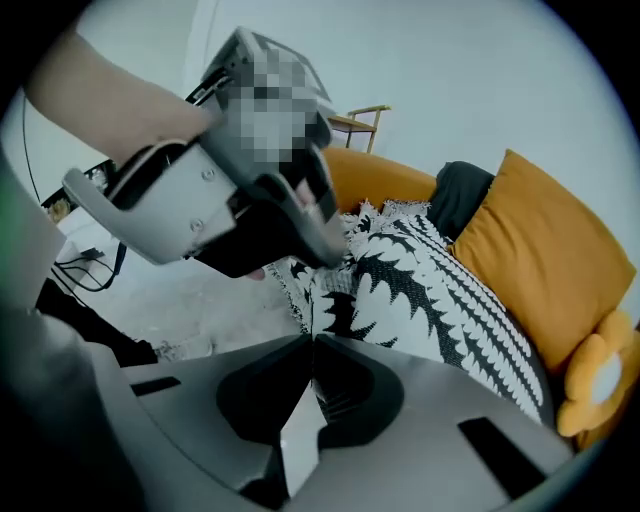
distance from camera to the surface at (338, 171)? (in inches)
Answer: Roughly 11.8 in.
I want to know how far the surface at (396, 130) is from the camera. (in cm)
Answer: Roughly 61.6 cm.
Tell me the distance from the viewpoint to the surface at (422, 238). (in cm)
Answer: Roughly 34.7 cm.
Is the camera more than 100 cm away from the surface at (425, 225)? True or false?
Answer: False.
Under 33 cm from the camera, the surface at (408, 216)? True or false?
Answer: False.
